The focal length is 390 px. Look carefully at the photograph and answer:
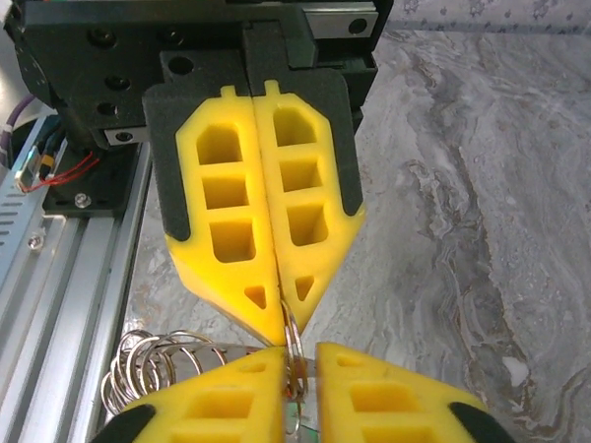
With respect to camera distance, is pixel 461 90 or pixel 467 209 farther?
pixel 461 90

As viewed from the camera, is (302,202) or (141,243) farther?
(141,243)

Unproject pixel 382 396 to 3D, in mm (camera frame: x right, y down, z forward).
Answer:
(16, 33, 72)

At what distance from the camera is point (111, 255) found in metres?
0.326

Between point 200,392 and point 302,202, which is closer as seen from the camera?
point 200,392

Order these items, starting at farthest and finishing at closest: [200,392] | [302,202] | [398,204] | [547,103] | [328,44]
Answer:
1. [547,103]
2. [398,204]
3. [328,44]
4. [302,202]
5. [200,392]

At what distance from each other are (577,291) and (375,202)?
19.2 centimetres

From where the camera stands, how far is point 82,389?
261 millimetres

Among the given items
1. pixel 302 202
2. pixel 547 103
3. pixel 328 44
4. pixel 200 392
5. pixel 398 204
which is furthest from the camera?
pixel 547 103

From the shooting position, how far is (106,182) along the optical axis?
36.1 centimetres

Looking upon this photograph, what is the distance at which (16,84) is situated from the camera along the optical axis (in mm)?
452

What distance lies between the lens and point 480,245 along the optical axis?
0.354m

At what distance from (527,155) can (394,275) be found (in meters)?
0.246

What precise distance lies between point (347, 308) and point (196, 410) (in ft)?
0.816

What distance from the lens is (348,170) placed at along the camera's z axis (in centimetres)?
10.1

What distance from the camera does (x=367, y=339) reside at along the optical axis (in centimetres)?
29.3

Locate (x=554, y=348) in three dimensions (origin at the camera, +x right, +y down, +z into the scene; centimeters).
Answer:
(20.3, 10.0, 29.7)

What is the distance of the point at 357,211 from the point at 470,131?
0.420m

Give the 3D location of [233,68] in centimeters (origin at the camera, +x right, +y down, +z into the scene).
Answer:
(-1.6, -4.0, 10.0)

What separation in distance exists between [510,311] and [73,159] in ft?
1.385

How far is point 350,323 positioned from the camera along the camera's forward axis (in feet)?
0.985

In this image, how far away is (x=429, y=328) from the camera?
0.302 metres

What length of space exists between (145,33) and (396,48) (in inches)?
21.59
